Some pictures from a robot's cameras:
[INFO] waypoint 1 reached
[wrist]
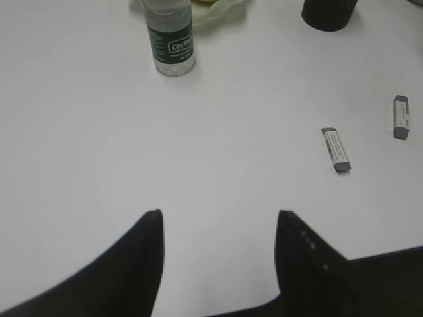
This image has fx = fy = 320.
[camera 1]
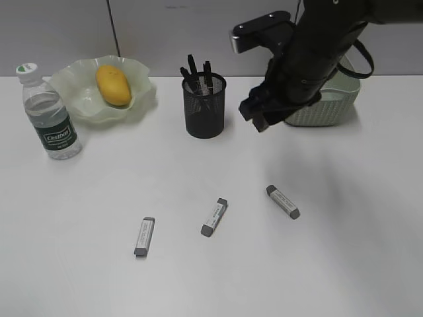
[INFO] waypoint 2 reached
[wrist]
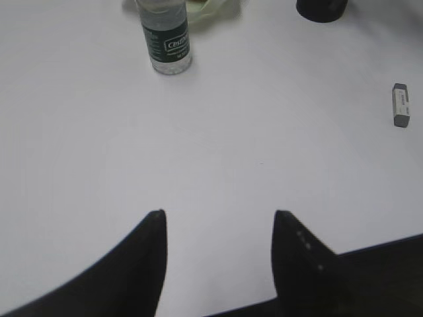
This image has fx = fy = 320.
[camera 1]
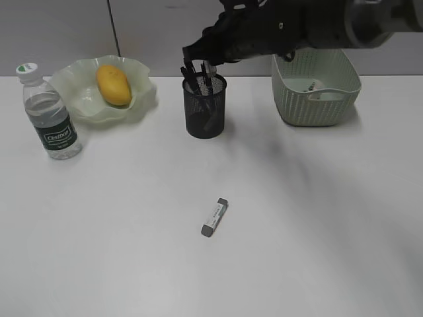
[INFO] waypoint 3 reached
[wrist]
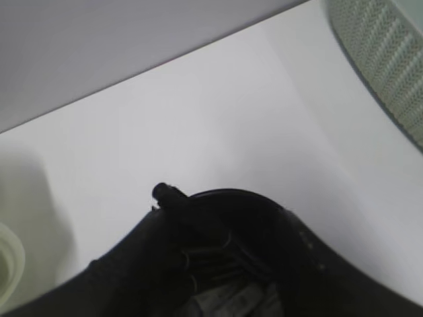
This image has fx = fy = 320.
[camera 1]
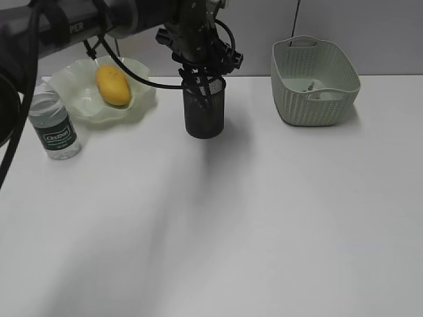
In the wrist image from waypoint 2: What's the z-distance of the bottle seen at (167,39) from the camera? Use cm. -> 41.1 cm.
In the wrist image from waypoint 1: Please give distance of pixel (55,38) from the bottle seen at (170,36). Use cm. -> 21.6 cm.
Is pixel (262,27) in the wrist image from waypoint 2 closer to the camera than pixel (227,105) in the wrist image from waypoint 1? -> No.
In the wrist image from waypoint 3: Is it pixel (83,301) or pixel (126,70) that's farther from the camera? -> Pixel (126,70).
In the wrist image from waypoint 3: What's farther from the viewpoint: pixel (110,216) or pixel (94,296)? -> Pixel (110,216).
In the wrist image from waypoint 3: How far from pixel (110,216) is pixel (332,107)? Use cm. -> 19.2 cm.
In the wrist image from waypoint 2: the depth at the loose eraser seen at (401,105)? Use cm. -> 41.8 cm.
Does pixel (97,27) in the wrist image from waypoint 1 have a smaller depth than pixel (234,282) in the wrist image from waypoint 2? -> No.
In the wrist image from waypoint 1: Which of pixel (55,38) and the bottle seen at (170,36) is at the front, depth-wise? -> The bottle seen at (170,36).
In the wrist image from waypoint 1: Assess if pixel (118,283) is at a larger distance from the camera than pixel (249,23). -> No.
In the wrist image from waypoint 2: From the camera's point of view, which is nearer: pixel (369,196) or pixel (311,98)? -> Pixel (369,196).
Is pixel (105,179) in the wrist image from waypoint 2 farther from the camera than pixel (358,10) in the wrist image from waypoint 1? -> No.
